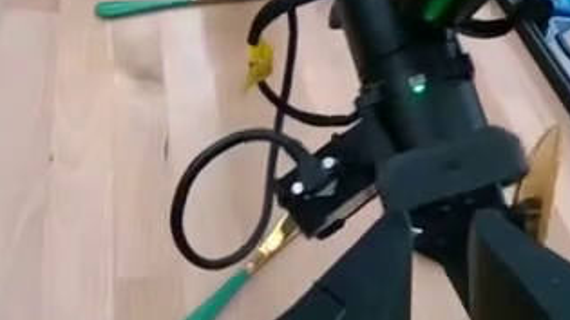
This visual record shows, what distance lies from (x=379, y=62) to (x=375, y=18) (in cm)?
2.2

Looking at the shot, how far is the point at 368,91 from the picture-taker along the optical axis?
0.291 meters

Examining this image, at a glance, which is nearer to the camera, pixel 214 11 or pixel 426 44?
pixel 426 44

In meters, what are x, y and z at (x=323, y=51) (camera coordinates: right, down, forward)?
(0.045, -0.123, 0.671)

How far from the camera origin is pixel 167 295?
0.455 metres

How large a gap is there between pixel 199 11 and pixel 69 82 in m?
0.169

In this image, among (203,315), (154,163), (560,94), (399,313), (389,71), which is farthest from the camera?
(560,94)

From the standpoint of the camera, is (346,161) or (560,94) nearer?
(346,161)

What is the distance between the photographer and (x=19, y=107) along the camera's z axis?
0.544 m

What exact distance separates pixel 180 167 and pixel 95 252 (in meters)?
0.101

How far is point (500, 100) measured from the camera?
26.77 inches

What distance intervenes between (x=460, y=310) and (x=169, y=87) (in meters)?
0.338

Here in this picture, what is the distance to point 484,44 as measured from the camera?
2.467 feet

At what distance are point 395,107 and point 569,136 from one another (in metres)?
0.476

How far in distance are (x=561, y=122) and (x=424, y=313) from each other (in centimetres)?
34.3

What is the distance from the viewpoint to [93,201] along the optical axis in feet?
1.626

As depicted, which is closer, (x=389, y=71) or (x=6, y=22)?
(x=389, y=71)

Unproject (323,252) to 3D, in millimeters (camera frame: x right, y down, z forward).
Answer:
(33, 77, 501)

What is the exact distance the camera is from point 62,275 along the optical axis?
17.84 inches

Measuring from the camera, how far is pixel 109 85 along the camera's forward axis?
578mm

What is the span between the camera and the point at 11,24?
1.995 feet

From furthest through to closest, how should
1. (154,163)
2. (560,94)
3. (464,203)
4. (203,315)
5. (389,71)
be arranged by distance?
(560,94) → (154,163) → (203,315) → (389,71) → (464,203)

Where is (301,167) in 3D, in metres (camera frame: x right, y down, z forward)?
(0.009, 0.003, 0.298)
